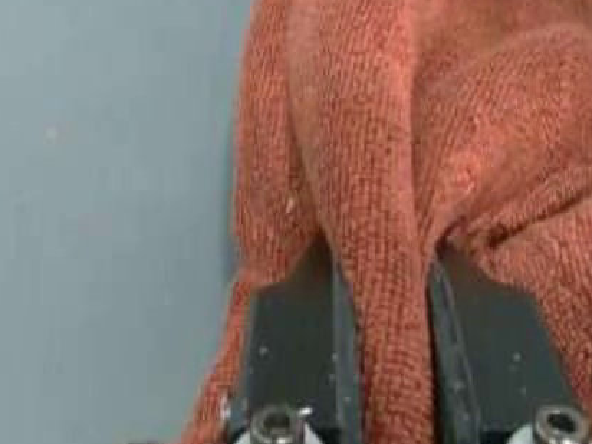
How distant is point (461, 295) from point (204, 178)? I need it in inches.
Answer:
Around 3.7 in.
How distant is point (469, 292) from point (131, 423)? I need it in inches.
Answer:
Around 3.0 in.
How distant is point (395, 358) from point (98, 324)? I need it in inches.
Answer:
Around 3.3 in.
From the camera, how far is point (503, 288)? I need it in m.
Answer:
Approximately 0.114 m.
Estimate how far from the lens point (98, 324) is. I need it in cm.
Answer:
It's 16.6 cm away.
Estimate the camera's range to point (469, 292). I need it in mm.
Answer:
About 114 mm.
